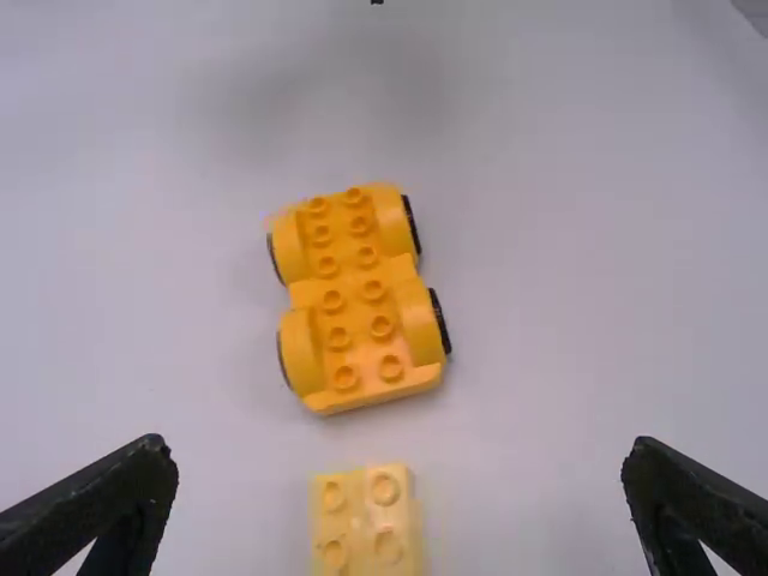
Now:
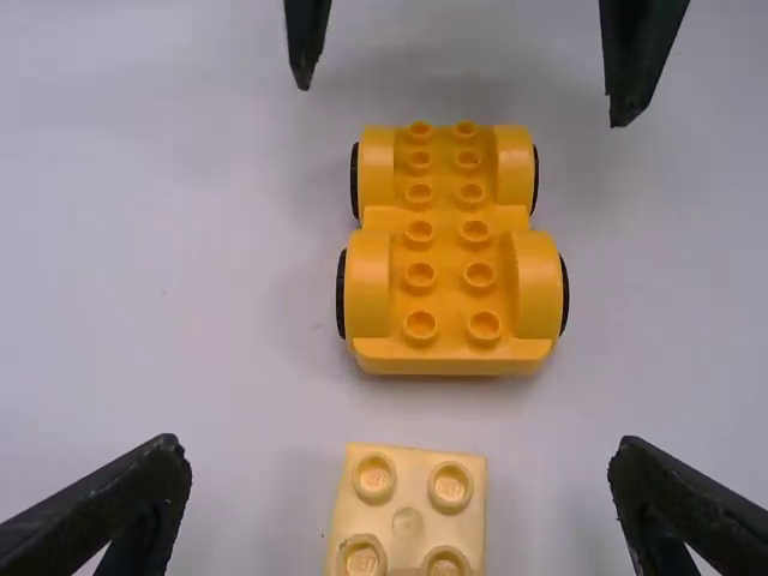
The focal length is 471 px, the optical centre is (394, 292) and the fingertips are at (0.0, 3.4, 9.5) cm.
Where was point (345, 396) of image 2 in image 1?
[306, 436]
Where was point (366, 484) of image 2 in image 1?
[329, 501]
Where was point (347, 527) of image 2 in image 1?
[320, 535]
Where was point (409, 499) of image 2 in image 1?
[357, 505]
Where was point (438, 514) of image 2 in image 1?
[378, 510]
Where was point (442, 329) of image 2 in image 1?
[361, 375]
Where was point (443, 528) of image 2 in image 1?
[382, 518]
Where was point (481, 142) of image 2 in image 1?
[367, 205]
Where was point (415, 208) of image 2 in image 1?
[327, 277]
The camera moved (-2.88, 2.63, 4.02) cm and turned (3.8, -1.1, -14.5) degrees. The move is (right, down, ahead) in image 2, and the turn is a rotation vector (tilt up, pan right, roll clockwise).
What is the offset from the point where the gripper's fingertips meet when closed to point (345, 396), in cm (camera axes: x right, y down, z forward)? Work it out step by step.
Same point in image 1: (306, 436)
Lens distortion: small
Without the rotation = (306, 436) rotated by (-3.8, 1.1, 14.5) degrees = (276, 444)
Parallax in x = 276 - 345 = -69 px
Pixels from centre = 276 - 394 = -118 px
Depth = (focal length · move right - pixels from centre · move ahead) / parallax = (471 · (-2.88) - (-118) · 4.02) / (-69) = (-1356.48 - (-474.36)) / (-69) = -882.12 / (-69) = 12.8 cm
Right of the camera = (x - centre x) · depth / focal length = (345 - 394) · 12.8 / 471 = -1.3 cm
Down from the camera = (y - centre y) · depth / focal length = (396 - 292) · 12.8 / 471 = 2.8 cm
Offset = (right, down, depth) - fingertips = (-1.3, 2.8, 12.8) - (0.0, 3.4, 9.5) = (-1.3, -0.6, 3.3) cm
If I closed now, would that point be between the fingertips? no
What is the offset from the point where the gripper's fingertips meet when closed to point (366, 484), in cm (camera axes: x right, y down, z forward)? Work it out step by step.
Same point in image 1: (329, 501)
Lens distortion: small
Without the rotation = (329, 501) rotated by (-3.8, 1.1, 14.5) degrees = (281, 516)
Parallax in x = 281 - 366 = -85 px
Pixels from centre = 281 - 394 = -113 px
Depth = (focal length · move right - pixels from centre · move ahead) / parallax = (471 · (-2.88) - (-113) · 4.02) / (-85) = (-1356.48 - (-454.26)) / (-85) = -902.22 / (-85) = 10.6 cm
Right of the camera = (x - centre x) · depth / focal length = (366 - 394) · 10.6 / 471 = -0.6 cm
Down from the camera = (y - centre y) · depth / focal length = (484 - 292) · 10.6 / 471 = 4.3 cm
Offset = (right, down, depth) - fingertips = (-0.6, 4.3, 10.6) - (0.0, 3.4, 9.5) = (-0.6, 0.9, 1.1) cm
If I closed now, would that point be between the fingertips? maybe
